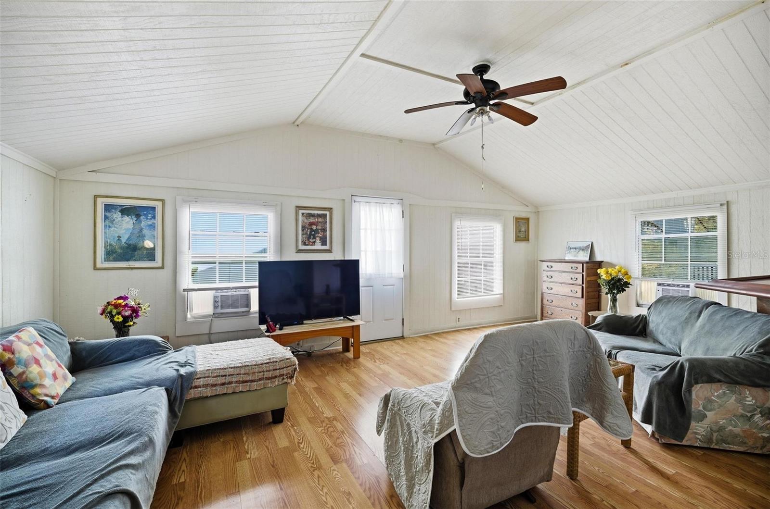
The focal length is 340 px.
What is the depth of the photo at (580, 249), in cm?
556.8
